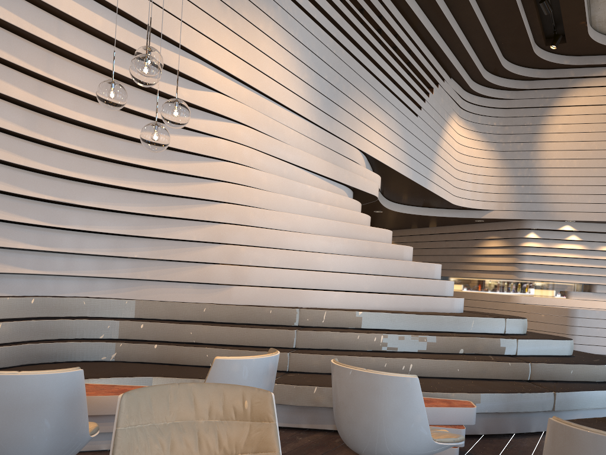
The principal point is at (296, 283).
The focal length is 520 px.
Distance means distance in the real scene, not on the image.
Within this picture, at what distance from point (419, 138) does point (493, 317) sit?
436 cm

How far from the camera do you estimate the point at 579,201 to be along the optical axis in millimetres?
10635

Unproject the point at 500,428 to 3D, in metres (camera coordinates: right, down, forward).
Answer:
(1.67, 1.18, 4.26)

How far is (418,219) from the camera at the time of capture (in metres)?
12.2

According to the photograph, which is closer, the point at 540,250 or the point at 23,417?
the point at 23,417

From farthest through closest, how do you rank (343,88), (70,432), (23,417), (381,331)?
(343,88) > (381,331) > (70,432) > (23,417)

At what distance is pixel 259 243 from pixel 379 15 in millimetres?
4401

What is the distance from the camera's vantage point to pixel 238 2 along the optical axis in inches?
176

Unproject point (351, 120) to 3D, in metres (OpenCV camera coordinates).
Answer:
(0.67, -2.02, 6.47)

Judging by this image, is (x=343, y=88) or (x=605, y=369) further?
(x=343, y=88)

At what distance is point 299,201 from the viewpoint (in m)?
5.23

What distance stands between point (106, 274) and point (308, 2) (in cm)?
351

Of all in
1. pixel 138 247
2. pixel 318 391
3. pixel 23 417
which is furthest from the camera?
pixel 138 247

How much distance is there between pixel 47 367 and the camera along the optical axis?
13.2 ft

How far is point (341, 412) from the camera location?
2678mm

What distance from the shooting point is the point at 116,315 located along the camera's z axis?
4.45 m

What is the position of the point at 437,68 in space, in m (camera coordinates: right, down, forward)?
(2.50, -3.84, 9.30)

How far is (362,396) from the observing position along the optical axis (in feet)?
8.38

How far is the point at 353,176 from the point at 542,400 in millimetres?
3393

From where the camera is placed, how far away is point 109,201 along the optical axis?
409 centimetres

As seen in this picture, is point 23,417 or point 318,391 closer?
point 23,417

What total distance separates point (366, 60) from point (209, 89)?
3.17 meters

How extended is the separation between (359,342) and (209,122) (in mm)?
2299
